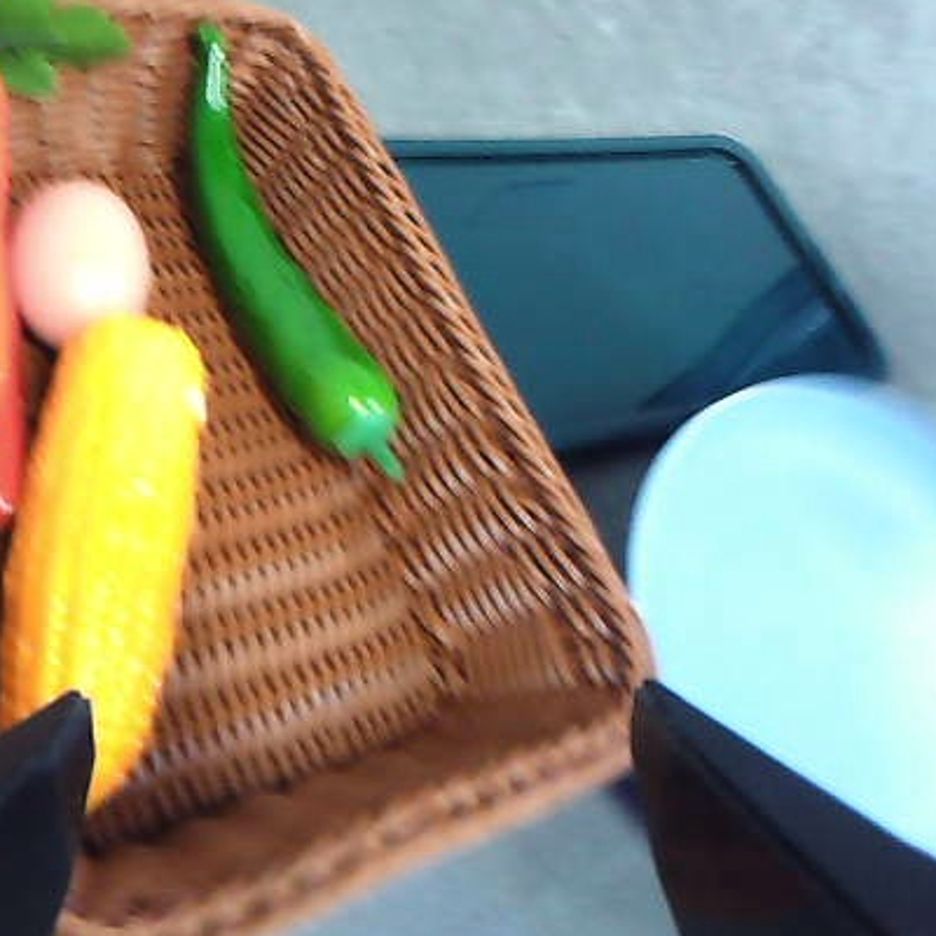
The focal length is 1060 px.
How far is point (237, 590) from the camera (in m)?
0.34
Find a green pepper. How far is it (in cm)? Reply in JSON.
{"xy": [281, 296], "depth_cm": 36.9}
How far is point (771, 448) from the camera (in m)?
0.44
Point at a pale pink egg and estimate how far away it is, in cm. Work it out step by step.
Location: (80, 253)
Edge pixels: (12, 283), (141, 228)
Size in pixels = sqrt((141 - 12)^2 + (283 - 228)^2) = 140 px
Real size: about 4.4 cm
Depth = focal length * real size / size in pixels = 1060 * 4.4 / 140 = 33.3 cm
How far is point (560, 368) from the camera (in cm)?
45.2
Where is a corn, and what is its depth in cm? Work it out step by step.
Location: (104, 541)
Edge pixels: (10, 546), (183, 574)
Size in pixels = sqrt((183 - 10)^2 + (574 - 546)^2) = 175 px
Real size: about 4.6 cm
Depth = focal length * real size / size in pixels = 1060 * 4.6 / 175 = 27.9 cm
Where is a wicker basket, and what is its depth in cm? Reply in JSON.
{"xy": [305, 836], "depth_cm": 26.0}
